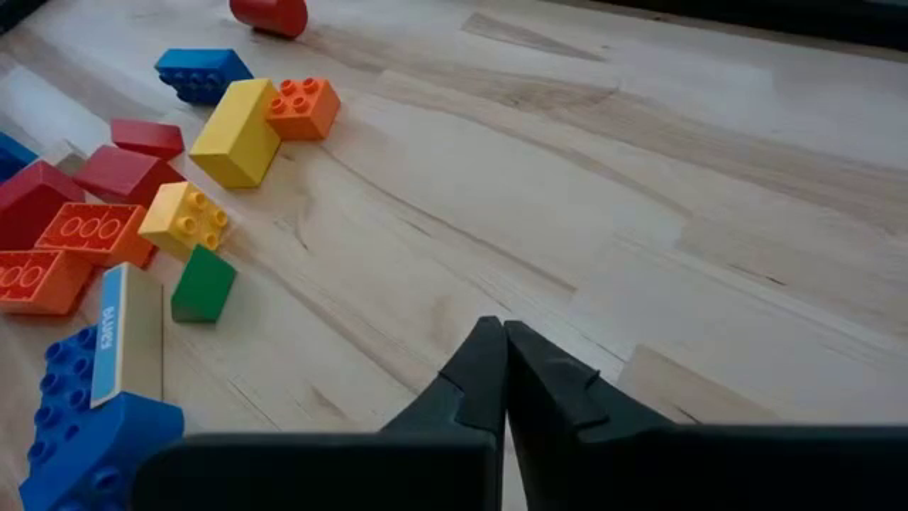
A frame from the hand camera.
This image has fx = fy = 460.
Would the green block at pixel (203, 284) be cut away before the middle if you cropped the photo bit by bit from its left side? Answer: yes
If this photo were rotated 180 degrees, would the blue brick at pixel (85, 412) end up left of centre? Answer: no
